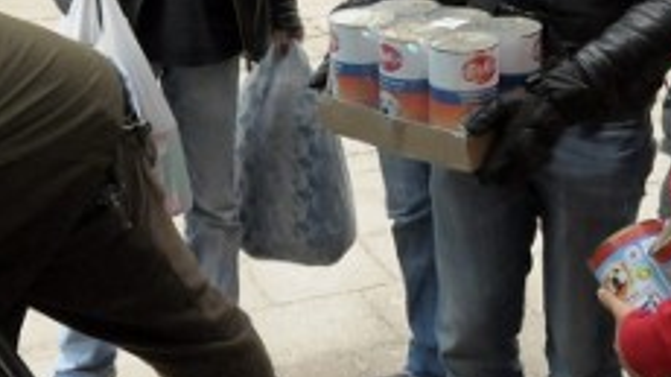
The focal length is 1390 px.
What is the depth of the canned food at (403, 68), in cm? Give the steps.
Edge pixels: (405, 15), (411, 122)
Physical size: about 19.7 cm
Size in pixels = sqrt((411 - 405)^2 + (122 - 15)^2) = 107 px
Depth = focal length * physical size / size in pixels = 1390 * 19.7 / 107 = 255.9 cm
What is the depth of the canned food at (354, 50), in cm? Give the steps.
Edge pixels: (353, 7), (356, 103)
Physical size: about 18.5 cm
Size in pixels = sqrt((356 - 353)^2 + (103 - 7)^2) = 96 px
Depth = focal length * physical size / size in pixels = 1390 * 18.5 / 96 = 267.9 cm
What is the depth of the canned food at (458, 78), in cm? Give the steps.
Edge pixels: (461, 27), (461, 129)
Physical size: about 18.4 cm
Size in pixels = 129 - 27 = 102 px
Depth = focal length * physical size / size in pixels = 1390 * 18.4 / 102 = 250.7 cm
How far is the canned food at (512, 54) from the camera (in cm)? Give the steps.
Edge pixels: (510, 14), (510, 92)
Physical size: about 14.6 cm
Size in pixels = 92 - 14 = 78 px
Depth = focal length * physical size / size in pixels = 1390 * 14.6 / 78 = 260.2 cm
